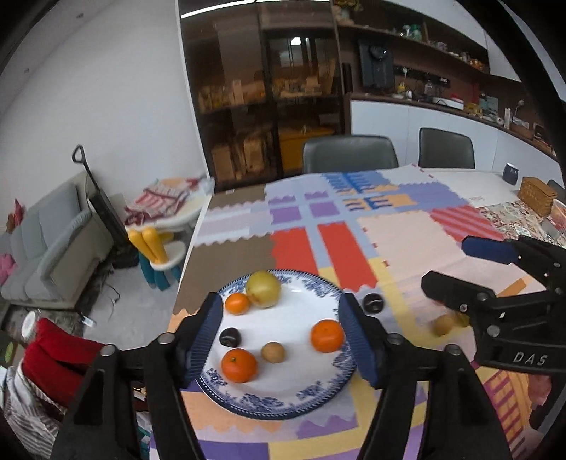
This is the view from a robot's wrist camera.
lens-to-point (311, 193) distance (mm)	559
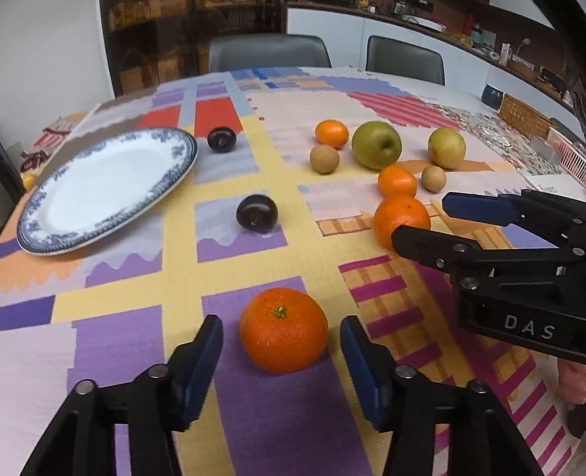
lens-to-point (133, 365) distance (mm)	113
